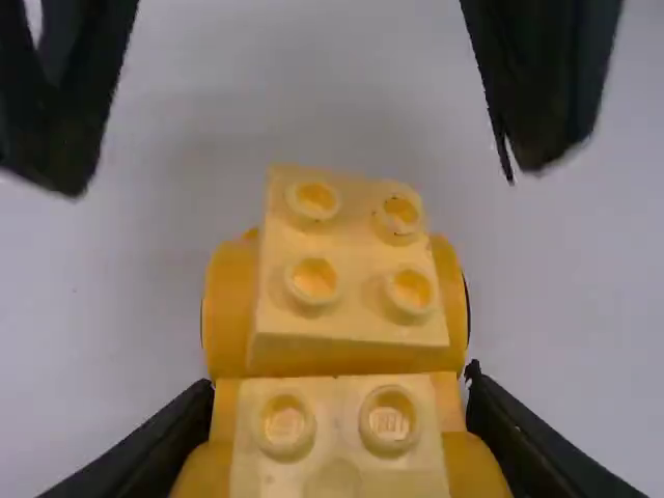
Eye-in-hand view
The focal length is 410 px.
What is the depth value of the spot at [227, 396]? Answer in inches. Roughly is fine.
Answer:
3 in
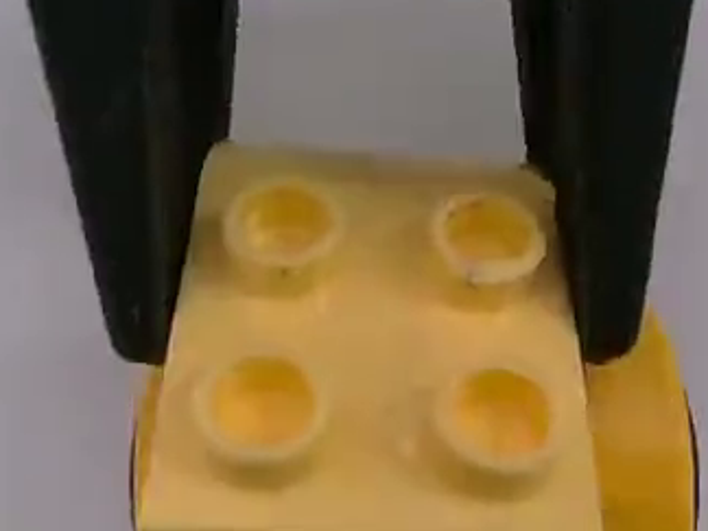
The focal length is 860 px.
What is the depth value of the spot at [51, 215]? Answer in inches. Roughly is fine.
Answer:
6 in
